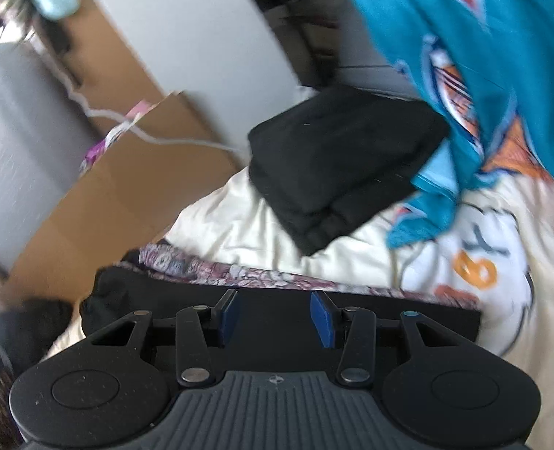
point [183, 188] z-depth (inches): 21.1
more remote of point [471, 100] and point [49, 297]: point [49, 297]
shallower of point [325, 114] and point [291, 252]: point [291, 252]
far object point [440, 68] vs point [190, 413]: point [440, 68]
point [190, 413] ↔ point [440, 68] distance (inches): 12.7
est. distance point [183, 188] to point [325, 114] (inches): 12.4
